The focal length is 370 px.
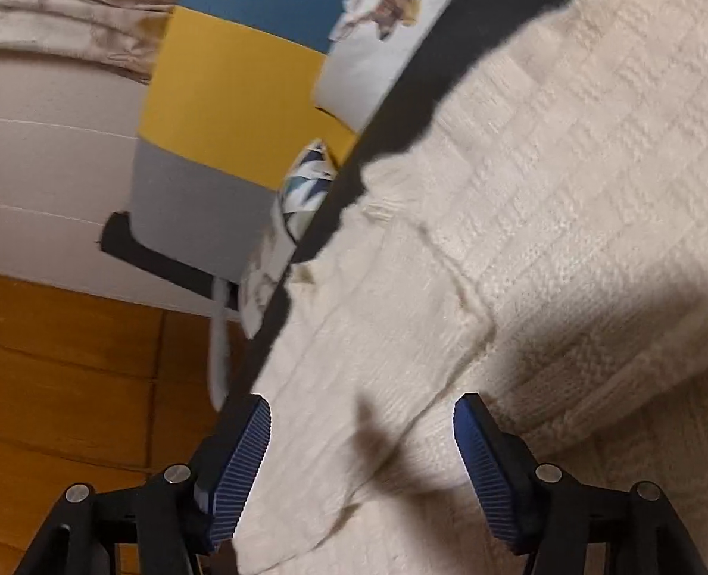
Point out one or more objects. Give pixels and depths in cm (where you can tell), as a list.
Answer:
- cream knit sweater [633,195]: 7.8 cm
- wooden floor [8,386]

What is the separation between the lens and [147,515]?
5.6 cm

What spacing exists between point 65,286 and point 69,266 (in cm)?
13.0

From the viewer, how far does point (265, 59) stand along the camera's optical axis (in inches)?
27.43

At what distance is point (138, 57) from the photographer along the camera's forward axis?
2.476 ft

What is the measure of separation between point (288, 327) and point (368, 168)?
146 mm

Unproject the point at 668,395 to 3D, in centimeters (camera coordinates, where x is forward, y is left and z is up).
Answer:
(6.7, -8.3, -2.7)

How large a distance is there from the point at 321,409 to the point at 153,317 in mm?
1556

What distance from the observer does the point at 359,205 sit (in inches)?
9.68

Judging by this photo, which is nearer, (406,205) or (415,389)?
(415,389)

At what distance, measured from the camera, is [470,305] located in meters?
0.127

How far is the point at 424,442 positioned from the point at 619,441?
0.076 m

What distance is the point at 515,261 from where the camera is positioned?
0.383ft

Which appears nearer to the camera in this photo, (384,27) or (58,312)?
(384,27)

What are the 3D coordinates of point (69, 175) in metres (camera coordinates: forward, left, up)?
(0.993, 1.023, 0.419)

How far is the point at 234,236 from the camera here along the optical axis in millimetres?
1019

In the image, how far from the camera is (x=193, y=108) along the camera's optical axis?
0.767 m

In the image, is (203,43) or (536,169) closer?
(536,169)
